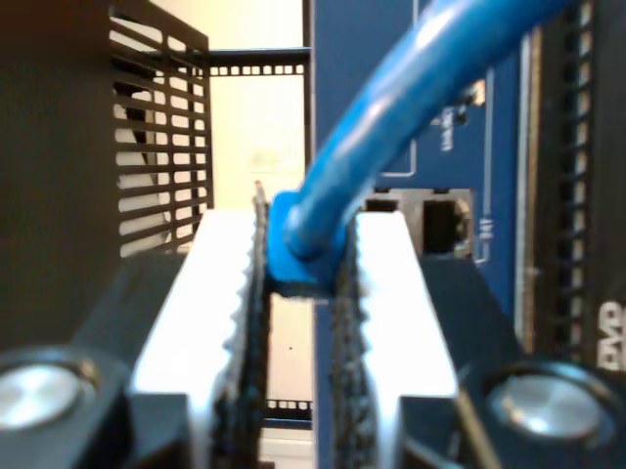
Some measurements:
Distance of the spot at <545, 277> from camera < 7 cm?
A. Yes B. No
B.

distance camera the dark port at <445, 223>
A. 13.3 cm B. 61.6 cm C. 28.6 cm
A.

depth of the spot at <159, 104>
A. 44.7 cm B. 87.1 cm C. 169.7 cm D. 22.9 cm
A.

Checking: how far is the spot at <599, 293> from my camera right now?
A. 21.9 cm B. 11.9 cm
B.

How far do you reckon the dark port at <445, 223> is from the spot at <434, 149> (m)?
0.017 m

